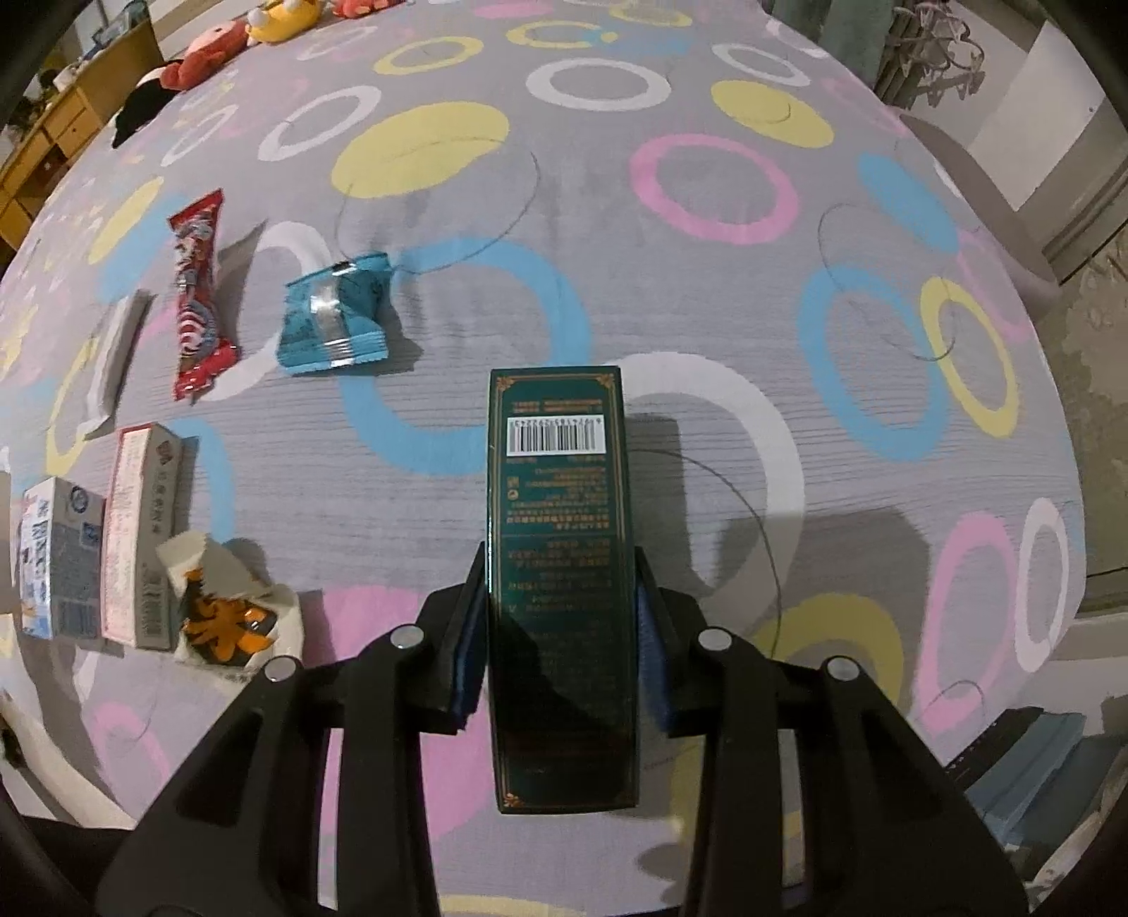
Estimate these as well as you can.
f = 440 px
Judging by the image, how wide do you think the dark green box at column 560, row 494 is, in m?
0.034 m
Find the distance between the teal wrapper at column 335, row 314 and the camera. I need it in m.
0.139 m
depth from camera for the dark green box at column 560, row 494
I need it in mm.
104 mm
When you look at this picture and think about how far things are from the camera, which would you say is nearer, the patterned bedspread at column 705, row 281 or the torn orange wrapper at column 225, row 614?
the torn orange wrapper
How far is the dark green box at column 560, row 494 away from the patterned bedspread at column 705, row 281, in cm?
12.7 cm
